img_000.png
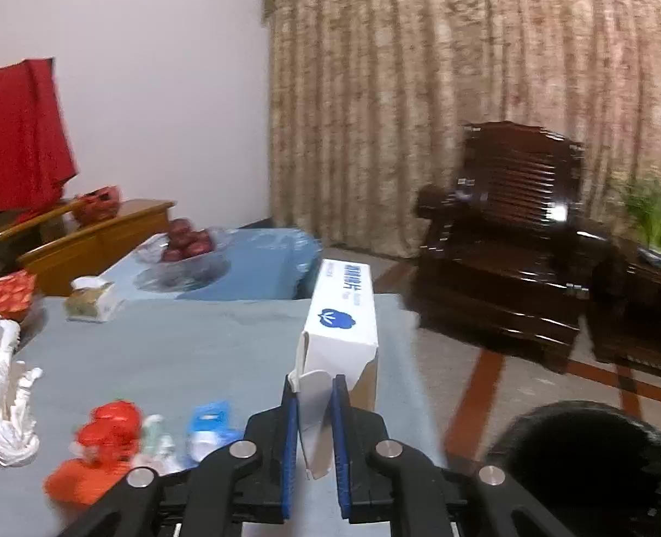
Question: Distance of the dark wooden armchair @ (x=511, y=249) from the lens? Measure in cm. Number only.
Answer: 153.1

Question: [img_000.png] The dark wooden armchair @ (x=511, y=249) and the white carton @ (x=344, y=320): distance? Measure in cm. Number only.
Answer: 167.3

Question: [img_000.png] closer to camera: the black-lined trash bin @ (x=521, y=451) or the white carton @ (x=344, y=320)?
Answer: white carton

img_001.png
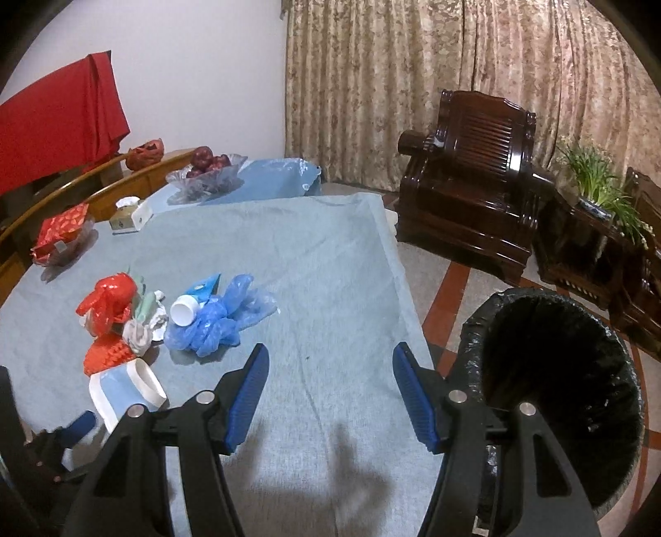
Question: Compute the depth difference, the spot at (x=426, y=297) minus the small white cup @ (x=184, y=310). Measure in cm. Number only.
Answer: 83.4

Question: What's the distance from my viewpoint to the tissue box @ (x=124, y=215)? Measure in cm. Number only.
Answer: 49.3

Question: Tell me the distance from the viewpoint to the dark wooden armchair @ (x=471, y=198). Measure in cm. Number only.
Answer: 110.0

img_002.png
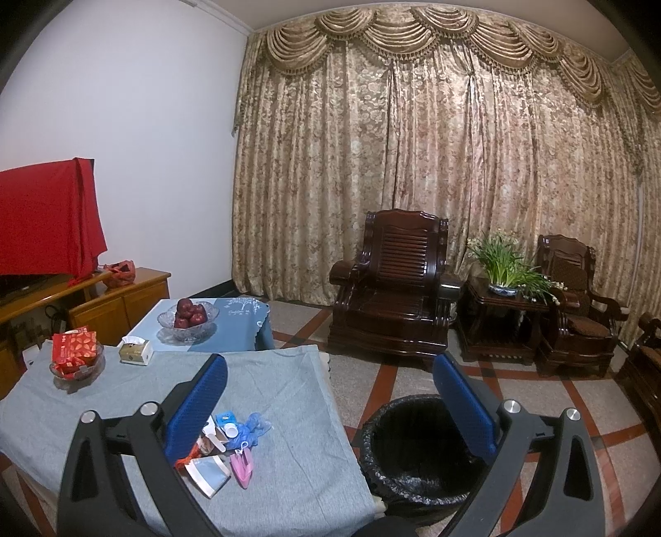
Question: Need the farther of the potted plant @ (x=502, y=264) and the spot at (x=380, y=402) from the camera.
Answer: potted plant @ (x=502, y=264)

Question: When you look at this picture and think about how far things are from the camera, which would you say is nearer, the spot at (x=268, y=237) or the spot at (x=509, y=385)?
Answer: spot at (x=509, y=385)

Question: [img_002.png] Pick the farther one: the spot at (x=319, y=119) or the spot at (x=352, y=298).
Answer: spot at (x=319, y=119)

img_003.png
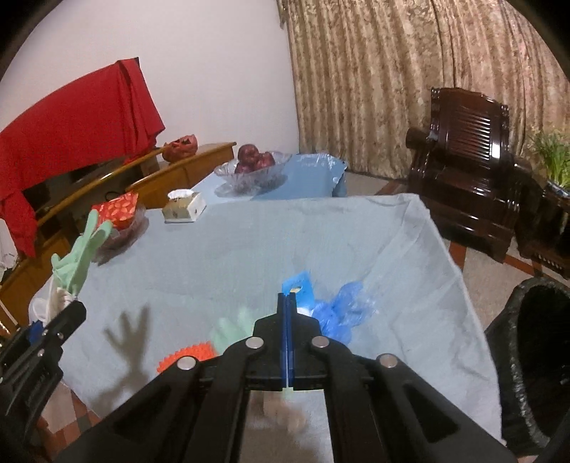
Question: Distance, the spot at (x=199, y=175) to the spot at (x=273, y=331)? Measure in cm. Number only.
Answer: 146.2

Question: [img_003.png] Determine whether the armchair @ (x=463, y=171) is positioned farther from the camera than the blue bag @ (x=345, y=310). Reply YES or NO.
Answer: YES

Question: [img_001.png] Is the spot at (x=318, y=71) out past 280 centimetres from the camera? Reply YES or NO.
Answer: NO

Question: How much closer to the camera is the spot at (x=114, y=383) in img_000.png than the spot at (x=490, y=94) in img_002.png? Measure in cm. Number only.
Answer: 111.0

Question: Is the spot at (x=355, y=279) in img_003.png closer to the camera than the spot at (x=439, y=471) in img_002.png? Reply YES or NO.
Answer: YES

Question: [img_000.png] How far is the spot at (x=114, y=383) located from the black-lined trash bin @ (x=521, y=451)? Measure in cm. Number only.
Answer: 59.8

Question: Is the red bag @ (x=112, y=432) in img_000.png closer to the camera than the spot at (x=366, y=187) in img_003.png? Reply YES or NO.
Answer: YES

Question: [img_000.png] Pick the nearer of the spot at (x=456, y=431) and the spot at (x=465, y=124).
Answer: spot at (x=456, y=431)

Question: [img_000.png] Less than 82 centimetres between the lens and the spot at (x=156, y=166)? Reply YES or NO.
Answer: NO

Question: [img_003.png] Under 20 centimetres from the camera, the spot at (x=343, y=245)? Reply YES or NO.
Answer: NO

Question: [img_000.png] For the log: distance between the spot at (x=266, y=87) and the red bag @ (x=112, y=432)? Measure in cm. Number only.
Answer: 281.5

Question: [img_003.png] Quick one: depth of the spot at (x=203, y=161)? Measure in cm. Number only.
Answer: 132.7

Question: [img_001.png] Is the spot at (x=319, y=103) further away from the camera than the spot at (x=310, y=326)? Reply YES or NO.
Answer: YES

